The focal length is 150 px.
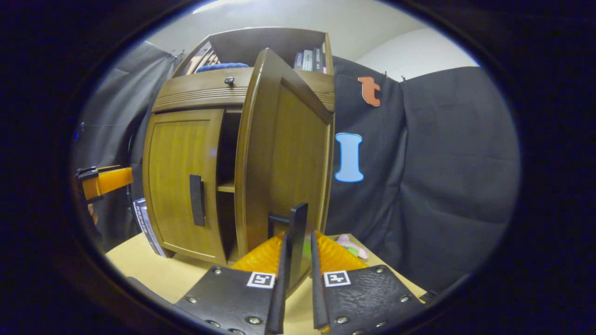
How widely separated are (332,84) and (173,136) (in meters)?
0.473

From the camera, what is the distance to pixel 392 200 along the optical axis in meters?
0.878

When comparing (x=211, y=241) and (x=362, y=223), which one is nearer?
(x=211, y=241)

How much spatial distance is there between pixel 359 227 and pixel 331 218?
0.239 metres

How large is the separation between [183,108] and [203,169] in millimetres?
209

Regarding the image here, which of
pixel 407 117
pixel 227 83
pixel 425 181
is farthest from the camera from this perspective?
pixel 407 117

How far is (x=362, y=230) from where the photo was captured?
34.40 inches

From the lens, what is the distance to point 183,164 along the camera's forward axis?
303 millimetres

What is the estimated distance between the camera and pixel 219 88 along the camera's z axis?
295mm

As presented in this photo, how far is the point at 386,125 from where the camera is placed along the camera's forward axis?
83.7cm

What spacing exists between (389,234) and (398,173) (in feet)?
1.755

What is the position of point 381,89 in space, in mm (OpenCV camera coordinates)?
(628, -709, 846)

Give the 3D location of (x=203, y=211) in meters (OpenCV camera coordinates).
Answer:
(-0.227, 0.109, 0.291)

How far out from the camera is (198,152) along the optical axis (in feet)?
1.016

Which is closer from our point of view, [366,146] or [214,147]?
[214,147]

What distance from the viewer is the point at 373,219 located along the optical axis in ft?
2.869

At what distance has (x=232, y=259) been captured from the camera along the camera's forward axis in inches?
14.58

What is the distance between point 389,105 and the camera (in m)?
0.848

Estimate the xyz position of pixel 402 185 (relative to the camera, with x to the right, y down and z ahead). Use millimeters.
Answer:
(725, 118, 862)

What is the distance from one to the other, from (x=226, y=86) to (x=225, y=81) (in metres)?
0.019

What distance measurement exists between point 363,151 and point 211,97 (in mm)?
806

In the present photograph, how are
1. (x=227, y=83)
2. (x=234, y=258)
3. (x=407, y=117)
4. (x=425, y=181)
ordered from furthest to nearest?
1. (x=407, y=117)
2. (x=425, y=181)
3. (x=234, y=258)
4. (x=227, y=83)

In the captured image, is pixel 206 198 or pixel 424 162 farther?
pixel 424 162
